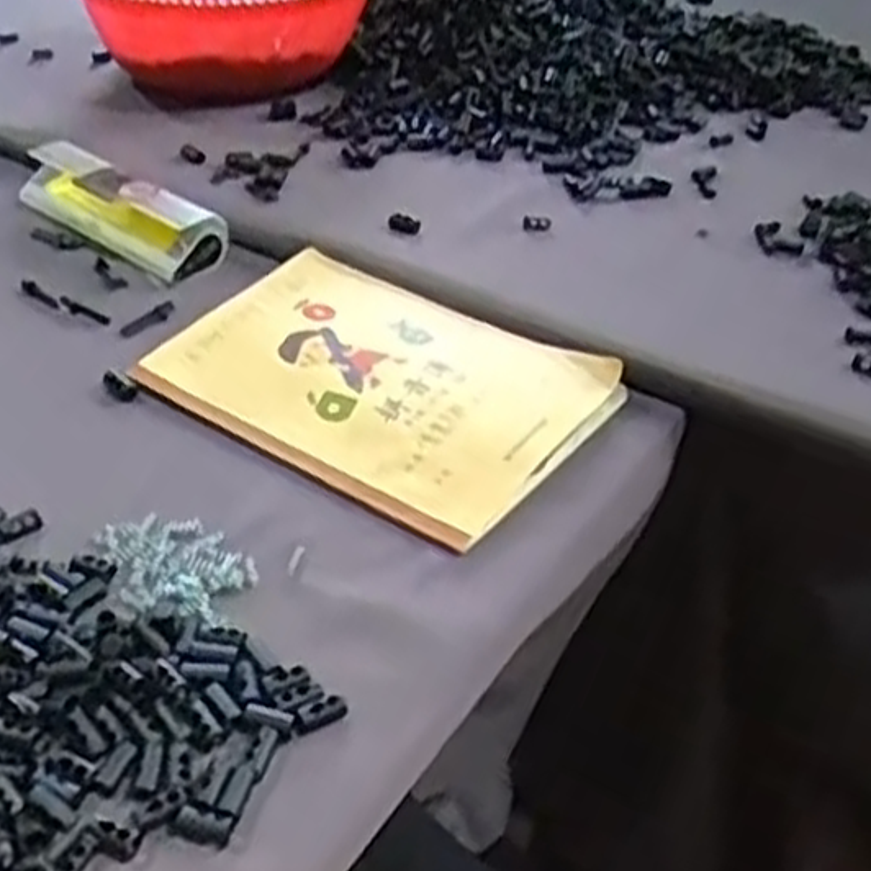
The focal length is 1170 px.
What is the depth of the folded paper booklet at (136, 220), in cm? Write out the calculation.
Endpoints: (28, 154), (227, 250)
Actual size ~ 13.5 cm
Apparent size = sqrt((227 - 28)**2 + (250 - 154)**2) = 221 px
Depth = focal length * actual size / apparent size = 1170 * 13.5 / 221 = 71.5 cm
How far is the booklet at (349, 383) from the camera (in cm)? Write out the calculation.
Endpoints: (135, 368), (626, 399)
Actual size ~ 24.6 cm
Apparent size = sqrt((626 - 135)**2 + (399 - 368)**2) = 492 px
Depth = focal length * actual size / apparent size = 1170 * 24.6 / 492 = 58.5 cm
